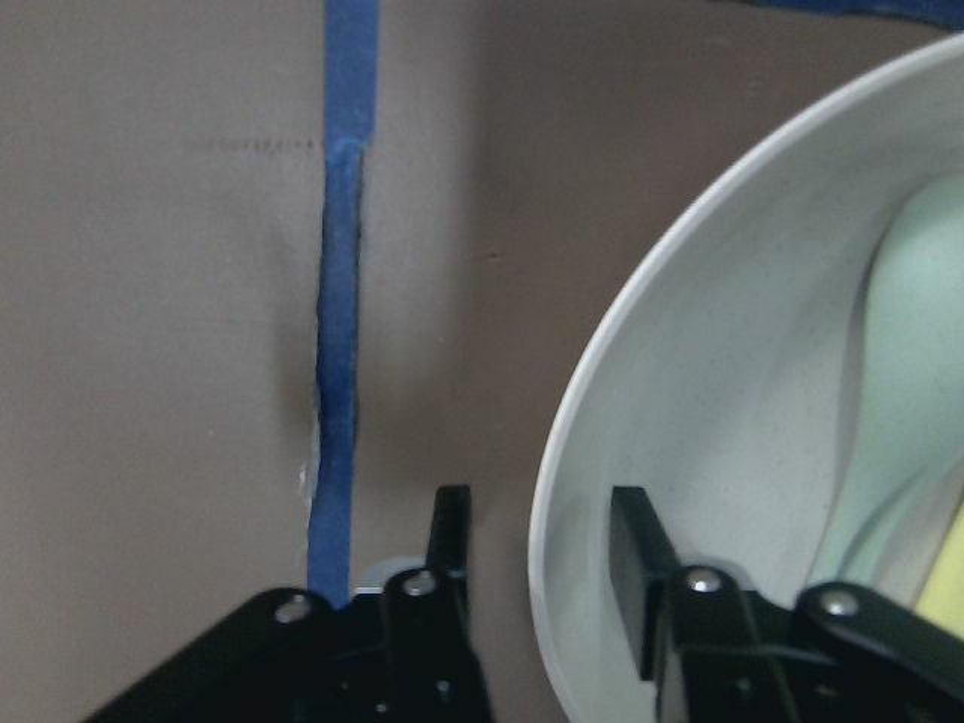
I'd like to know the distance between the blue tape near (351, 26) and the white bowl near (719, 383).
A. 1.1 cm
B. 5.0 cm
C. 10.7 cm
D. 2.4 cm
C.

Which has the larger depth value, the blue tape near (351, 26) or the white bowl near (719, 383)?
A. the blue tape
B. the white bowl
B.

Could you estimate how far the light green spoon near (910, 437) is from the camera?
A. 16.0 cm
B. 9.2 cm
A.

